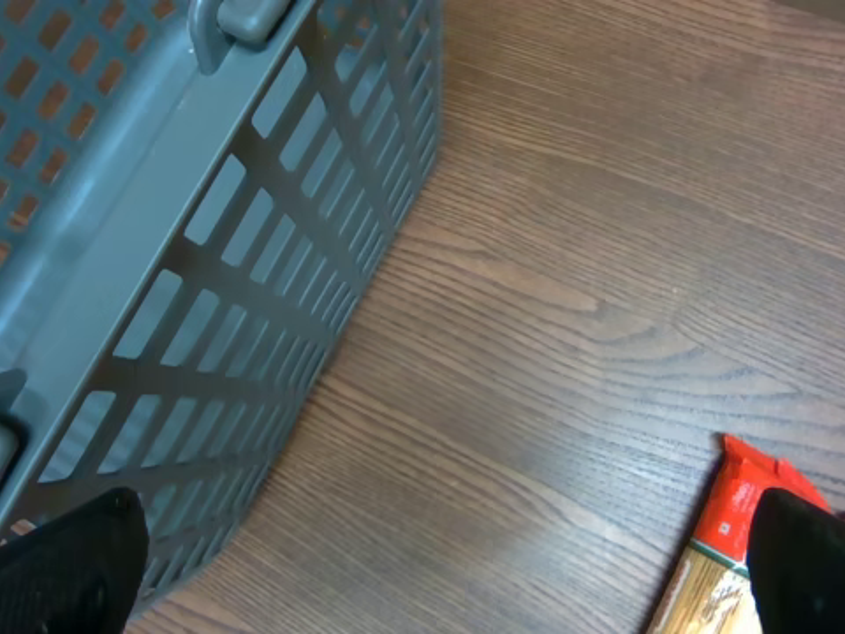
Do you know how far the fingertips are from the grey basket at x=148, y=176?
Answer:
10.6 centimeters
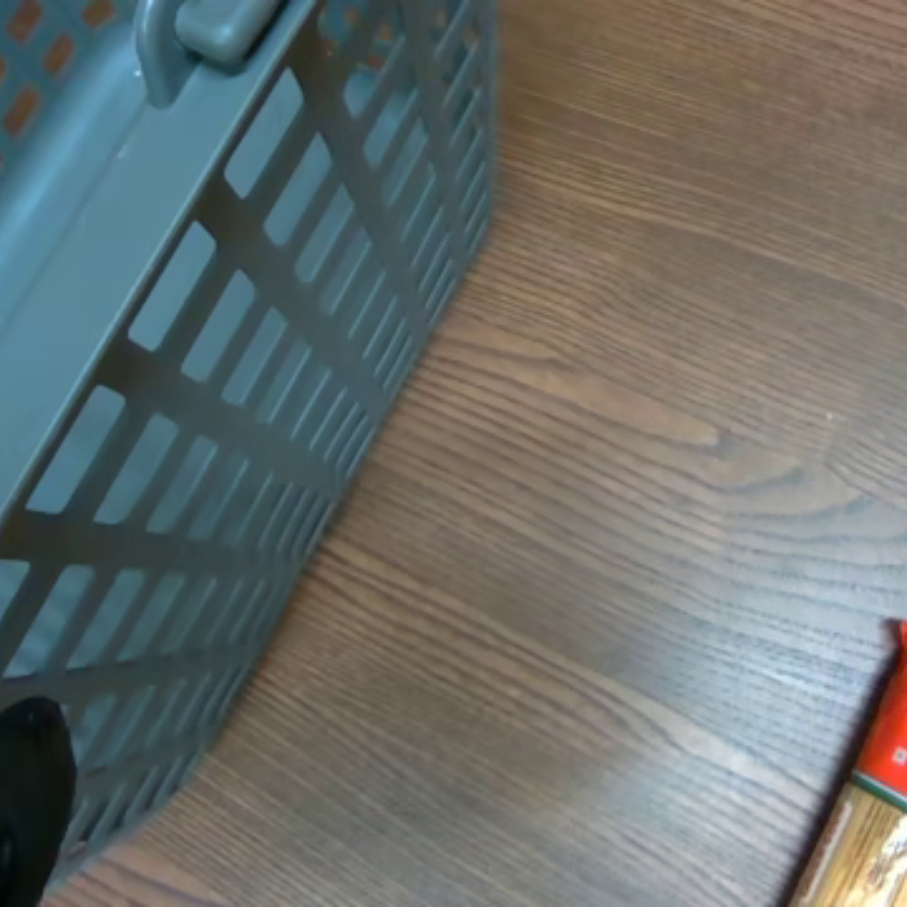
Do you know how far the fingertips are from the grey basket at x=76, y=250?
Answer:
10.7 centimeters
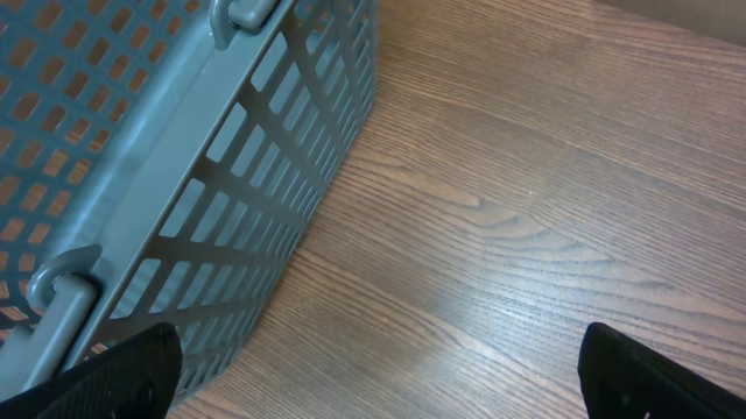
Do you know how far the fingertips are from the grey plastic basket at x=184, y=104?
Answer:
10.2 centimeters
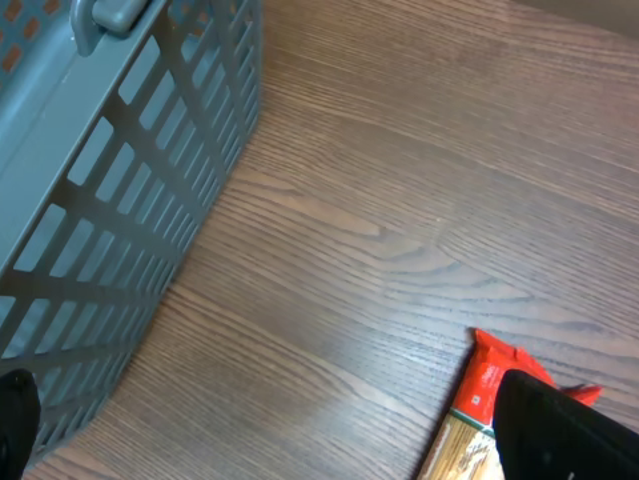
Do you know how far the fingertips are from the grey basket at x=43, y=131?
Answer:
10.6 centimeters
